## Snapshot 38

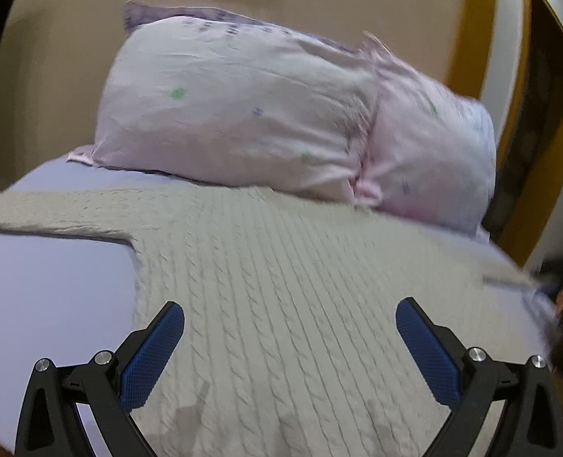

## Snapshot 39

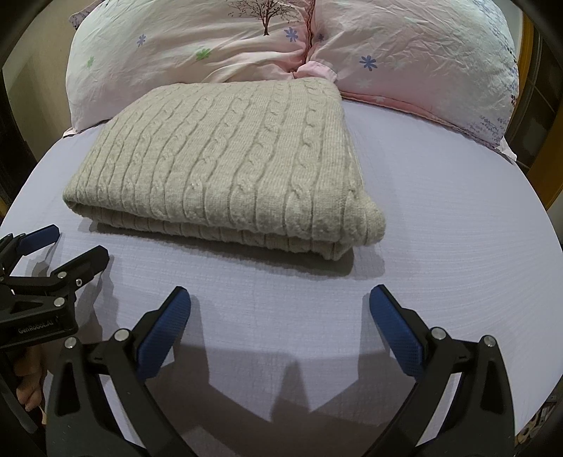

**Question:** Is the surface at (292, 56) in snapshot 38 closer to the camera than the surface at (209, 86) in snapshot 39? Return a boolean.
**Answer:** False

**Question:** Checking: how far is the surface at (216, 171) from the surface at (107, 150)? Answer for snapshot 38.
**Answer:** About 22.0 cm.

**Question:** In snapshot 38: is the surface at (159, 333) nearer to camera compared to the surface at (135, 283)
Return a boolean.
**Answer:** True

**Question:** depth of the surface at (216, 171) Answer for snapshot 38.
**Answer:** About 41.4 cm.

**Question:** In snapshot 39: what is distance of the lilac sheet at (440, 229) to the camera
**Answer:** About 14.4 cm.

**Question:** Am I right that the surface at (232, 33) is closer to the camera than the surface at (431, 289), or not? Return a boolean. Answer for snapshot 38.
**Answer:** False

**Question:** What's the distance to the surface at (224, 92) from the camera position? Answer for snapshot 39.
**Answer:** About 15.3 cm.

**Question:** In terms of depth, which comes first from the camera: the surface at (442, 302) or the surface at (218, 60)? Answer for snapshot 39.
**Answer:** The surface at (442, 302).

